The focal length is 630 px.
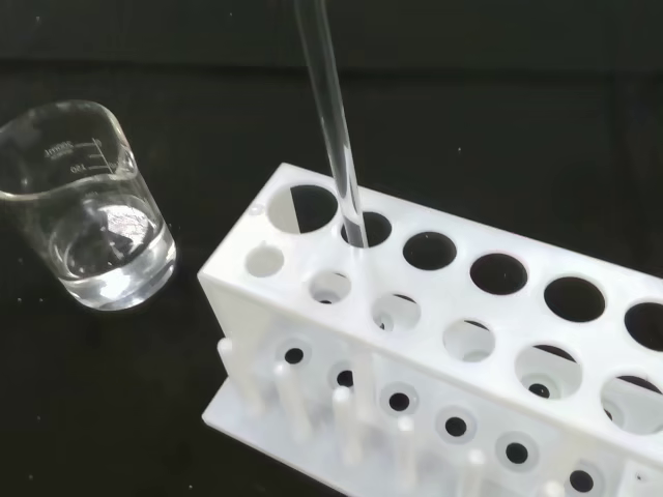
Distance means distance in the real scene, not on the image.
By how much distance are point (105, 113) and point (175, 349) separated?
4.97 inches

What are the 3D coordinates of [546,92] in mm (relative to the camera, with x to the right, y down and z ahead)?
(144, -107, 434)

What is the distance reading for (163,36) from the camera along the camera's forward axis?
1.703 feet

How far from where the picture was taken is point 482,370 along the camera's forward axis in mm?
219

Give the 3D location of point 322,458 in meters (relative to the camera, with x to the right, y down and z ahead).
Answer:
(-0.006, 0.096, 0.291)

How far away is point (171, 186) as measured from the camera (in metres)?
0.41

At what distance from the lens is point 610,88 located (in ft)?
1.41

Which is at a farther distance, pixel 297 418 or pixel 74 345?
pixel 74 345

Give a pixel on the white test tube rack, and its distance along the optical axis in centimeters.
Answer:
(435, 342), 22.8 centimeters

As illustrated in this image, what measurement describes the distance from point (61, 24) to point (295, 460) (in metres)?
0.44

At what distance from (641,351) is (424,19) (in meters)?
0.36

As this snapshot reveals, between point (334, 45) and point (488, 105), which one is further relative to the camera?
point (334, 45)

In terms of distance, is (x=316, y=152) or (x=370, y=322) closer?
(x=370, y=322)

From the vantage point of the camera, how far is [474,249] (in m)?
0.25

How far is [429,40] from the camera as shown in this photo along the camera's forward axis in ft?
1.58

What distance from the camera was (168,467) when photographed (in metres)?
0.30

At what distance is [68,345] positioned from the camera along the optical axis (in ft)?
1.14

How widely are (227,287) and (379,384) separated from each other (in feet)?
0.33
